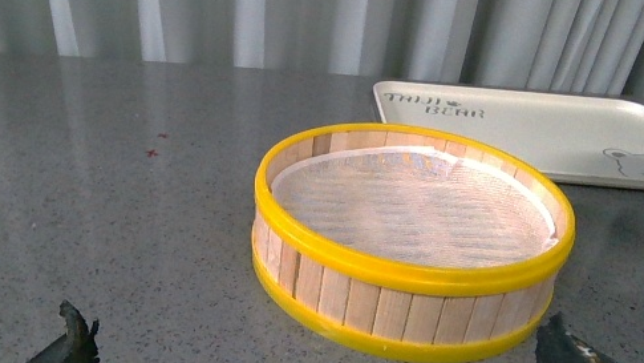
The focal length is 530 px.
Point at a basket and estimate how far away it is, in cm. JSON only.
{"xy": [460, 310], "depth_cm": 29.5}
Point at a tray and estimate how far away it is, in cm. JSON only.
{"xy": [643, 145], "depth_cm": 64.0}
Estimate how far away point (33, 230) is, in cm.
41.4
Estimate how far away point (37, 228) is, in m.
0.418
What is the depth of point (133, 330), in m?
0.327
